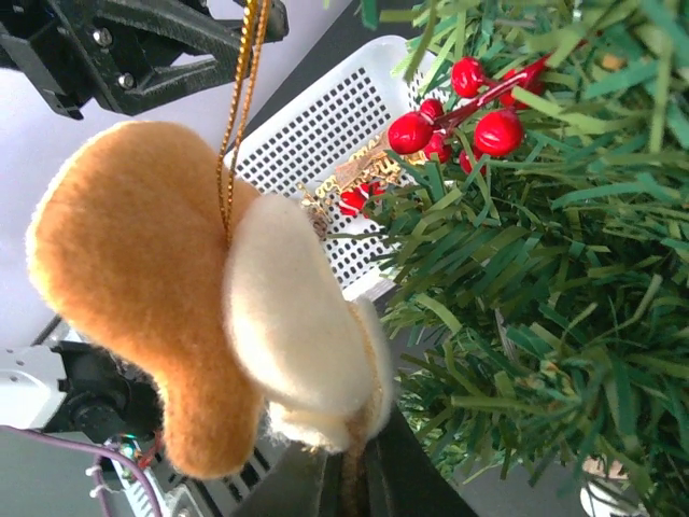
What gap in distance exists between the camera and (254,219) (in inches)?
3.16

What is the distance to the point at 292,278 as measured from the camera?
0.078 metres

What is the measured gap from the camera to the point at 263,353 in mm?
75

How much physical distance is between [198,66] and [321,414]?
0.171m

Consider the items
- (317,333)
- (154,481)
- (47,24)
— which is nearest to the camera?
(317,333)

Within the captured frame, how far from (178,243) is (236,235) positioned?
11 mm

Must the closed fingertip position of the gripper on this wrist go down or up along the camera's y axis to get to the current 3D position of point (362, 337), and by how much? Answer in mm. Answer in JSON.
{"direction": "up", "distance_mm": 18}

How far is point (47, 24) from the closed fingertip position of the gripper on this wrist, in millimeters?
203

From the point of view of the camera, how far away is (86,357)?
0.441m

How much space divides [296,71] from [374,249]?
0.390 metres

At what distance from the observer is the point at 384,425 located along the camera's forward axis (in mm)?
70

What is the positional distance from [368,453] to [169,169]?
0.060m

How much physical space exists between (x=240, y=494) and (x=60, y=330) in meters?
0.451

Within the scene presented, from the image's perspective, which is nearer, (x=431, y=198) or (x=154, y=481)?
(x=431, y=198)

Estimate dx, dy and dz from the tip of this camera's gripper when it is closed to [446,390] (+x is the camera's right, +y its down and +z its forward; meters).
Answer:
(0.024, 0.000, 0.011)

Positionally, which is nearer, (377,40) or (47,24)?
(47,24)

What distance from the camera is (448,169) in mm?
85

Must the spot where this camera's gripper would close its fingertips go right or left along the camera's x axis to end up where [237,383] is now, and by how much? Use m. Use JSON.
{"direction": "left", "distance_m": 0.022}

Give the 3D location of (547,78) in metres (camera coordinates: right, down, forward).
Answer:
(0.035, -0.031, 0.071)

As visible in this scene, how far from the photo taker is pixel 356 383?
7.7cm

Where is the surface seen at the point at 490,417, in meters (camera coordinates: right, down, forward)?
(0.039, 0.041, 0.108)

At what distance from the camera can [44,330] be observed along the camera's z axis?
711mm

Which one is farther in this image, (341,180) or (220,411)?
(341,180)

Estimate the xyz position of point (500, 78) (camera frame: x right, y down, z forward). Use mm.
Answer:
(31, -35, 81)

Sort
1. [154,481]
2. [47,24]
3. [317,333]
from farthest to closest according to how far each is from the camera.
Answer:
[154,481] > [47,24] > [317,333]

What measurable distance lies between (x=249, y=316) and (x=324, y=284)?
15 mm

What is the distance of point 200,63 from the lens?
0.611ft
